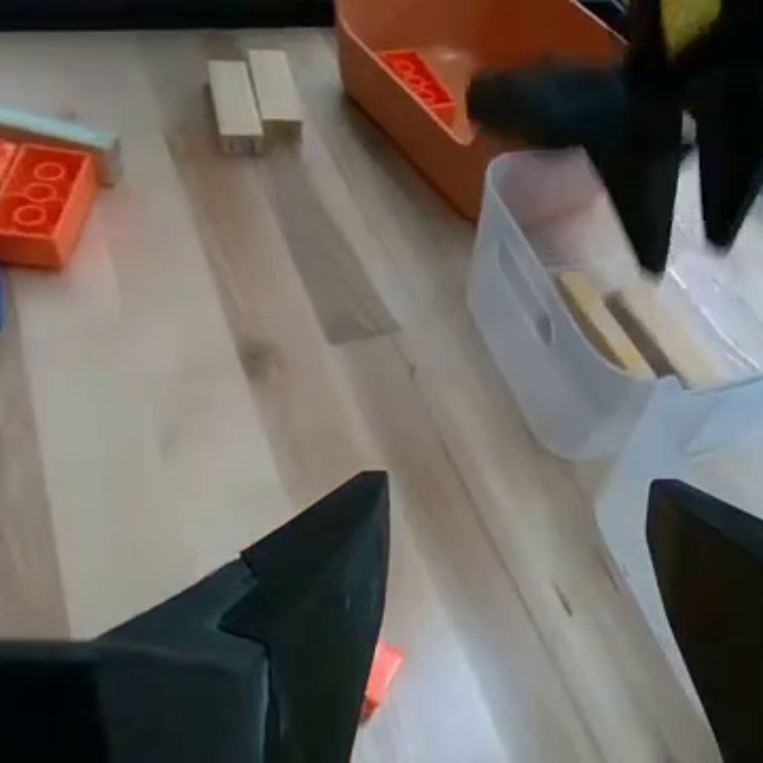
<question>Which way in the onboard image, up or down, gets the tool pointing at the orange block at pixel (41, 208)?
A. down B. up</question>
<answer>B</answer>
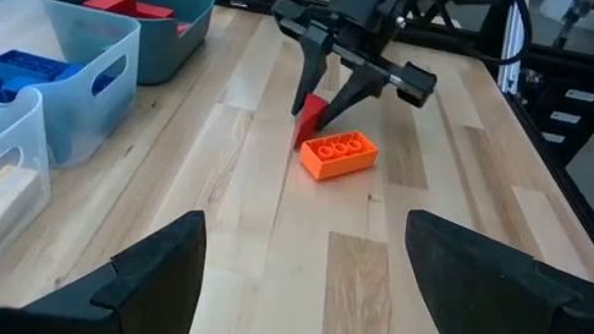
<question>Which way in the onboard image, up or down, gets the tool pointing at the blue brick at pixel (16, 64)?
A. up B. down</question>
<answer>A</answer>
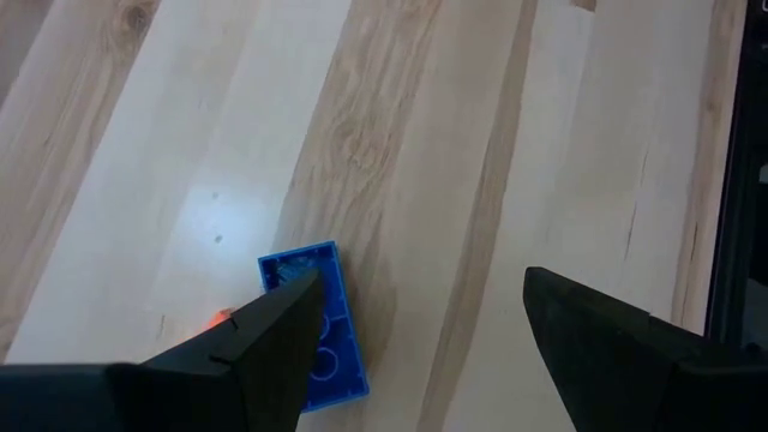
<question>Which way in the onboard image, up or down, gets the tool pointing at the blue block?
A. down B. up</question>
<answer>A</answer>
